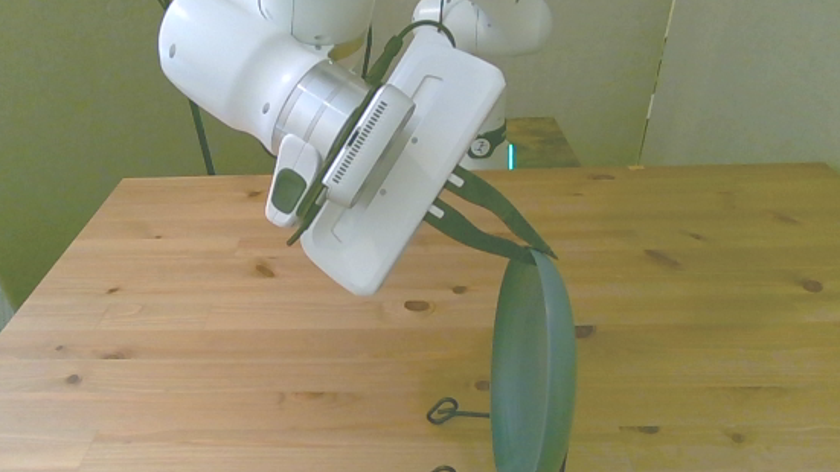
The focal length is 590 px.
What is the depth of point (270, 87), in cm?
43.4
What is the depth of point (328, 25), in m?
0.468
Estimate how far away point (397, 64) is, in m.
0.445
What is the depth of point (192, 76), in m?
0.447
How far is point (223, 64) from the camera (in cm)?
43.5
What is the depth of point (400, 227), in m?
0.447
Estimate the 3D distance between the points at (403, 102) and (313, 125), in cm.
7.1
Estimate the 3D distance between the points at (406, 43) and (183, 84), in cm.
17.4
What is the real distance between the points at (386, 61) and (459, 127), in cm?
7.9
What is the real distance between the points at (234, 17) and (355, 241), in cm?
19.2
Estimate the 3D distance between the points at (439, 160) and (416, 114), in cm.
3.8
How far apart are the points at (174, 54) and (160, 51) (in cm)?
1.6
